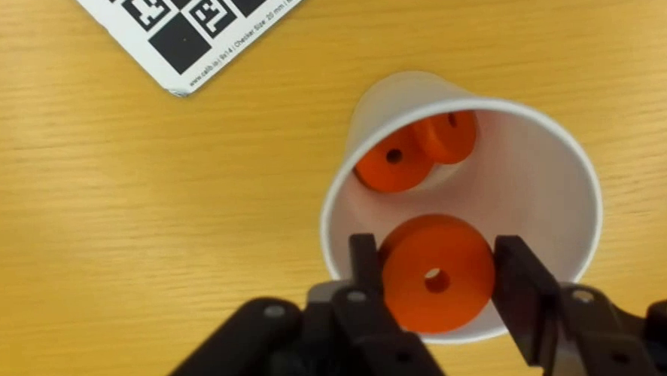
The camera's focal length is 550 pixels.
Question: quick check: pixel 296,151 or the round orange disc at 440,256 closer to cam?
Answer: the round orange disc at 440,256

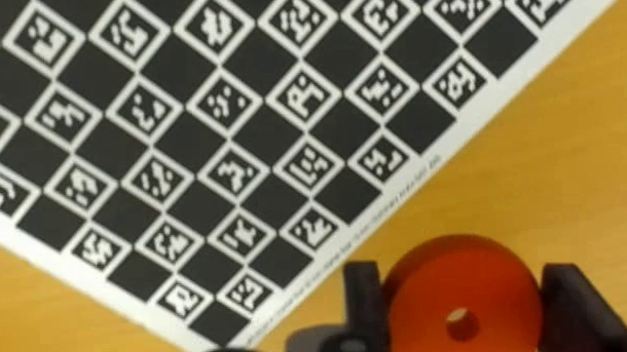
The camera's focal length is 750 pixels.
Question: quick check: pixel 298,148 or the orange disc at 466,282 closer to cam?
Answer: the orange disc at 466,282

